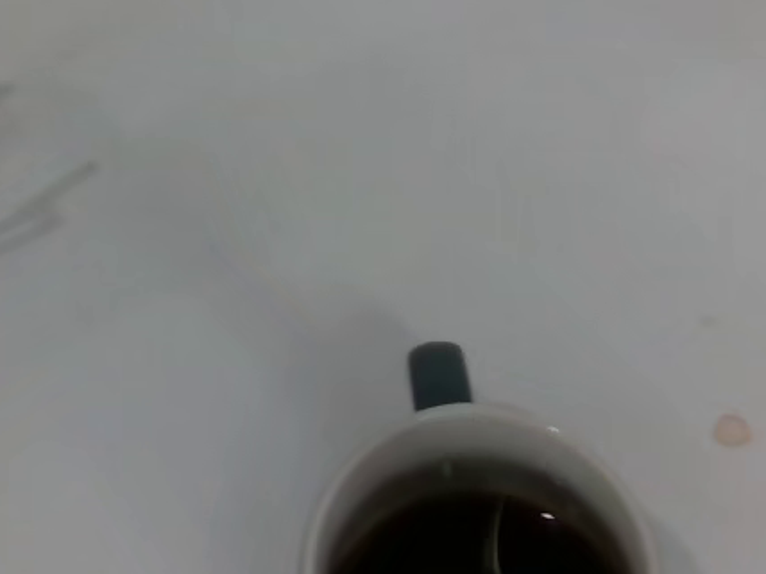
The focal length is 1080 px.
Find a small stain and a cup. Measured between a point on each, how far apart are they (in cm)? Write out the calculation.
Small stain: at (729, 428), depth ≈ 34.6 cm
Cup: at (362, 548), depth ≈ 30.4 cm
Offset across the image ≈ 12.0 cm
Depth offset = 34.6 - 30.4 = 4.2 cm
Total distance = sqrt(offset across the image^2 + depth offset^2) = sqrt(12.0^2 + 4.2^2) = 12.7 cm
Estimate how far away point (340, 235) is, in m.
0.408
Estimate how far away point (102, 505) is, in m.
0.349
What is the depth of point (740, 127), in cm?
42.3
